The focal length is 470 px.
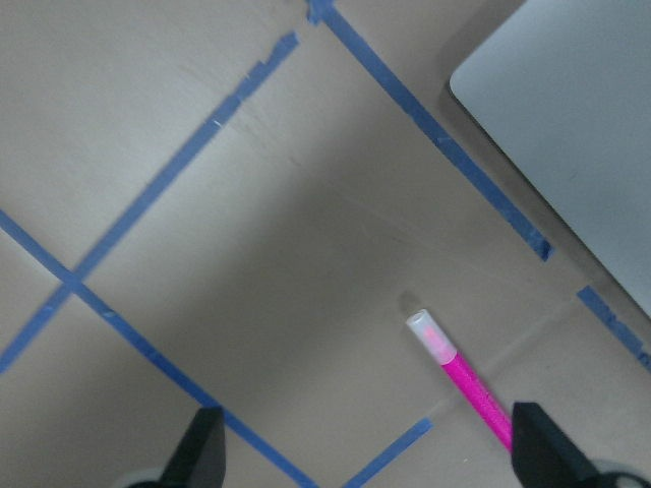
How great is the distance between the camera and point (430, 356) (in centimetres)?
32.4

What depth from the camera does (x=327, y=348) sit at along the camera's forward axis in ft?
1.068

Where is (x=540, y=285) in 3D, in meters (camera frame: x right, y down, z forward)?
(0.139, 0.026, 0.309)

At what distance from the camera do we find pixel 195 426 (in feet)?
0.433

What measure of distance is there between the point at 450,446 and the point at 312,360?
0.389 ft

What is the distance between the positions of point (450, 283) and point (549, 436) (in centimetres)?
19.2

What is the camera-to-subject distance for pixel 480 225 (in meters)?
0.302

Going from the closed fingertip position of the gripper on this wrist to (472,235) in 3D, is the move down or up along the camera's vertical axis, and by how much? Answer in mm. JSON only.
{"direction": "up", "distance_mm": 64}

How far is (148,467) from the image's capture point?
1.155 ft

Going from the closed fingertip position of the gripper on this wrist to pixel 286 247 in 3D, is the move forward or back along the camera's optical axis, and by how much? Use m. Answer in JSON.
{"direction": "forward", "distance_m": 0.150}

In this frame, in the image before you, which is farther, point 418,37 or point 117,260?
point 117,260

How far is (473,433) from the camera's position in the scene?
0.336 metres

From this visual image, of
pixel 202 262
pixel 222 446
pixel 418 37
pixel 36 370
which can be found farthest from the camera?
pixel 36 370

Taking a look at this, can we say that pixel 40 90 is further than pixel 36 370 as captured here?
No

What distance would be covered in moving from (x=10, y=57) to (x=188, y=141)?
12.0cm

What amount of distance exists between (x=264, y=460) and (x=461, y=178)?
0.245 meters

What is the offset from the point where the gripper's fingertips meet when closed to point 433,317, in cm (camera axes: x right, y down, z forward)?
(5.9, -0.9, 15.7)

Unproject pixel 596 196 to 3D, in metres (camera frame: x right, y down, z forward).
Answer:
(0.163, -0.030, 0.286)

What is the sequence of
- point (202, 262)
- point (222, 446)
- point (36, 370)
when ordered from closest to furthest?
1. point (222, 446)
2. point (202, 262)
3. point (36, 370)

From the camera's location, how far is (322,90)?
287mm

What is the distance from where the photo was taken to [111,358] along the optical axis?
13.11 inches

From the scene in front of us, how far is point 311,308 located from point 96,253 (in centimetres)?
14.9

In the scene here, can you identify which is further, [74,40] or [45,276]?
[45,276]

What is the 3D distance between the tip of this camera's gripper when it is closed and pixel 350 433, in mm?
196

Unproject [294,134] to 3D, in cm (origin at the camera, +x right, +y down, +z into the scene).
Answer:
(-2.1, -6.9, 29.4)

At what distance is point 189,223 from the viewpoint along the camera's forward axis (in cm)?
30.9

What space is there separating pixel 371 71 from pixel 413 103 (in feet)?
0.103
